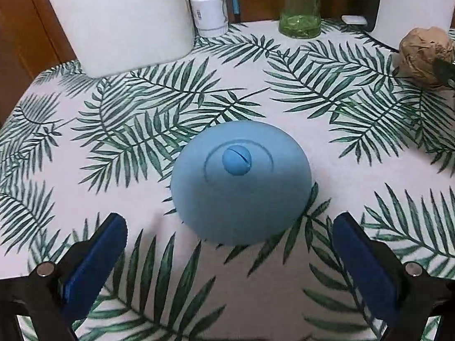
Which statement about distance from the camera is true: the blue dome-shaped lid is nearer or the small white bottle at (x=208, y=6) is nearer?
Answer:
The blue dome-shaped lid is nearer.
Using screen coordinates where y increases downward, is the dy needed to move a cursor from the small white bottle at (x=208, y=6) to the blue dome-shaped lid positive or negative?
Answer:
Positive.
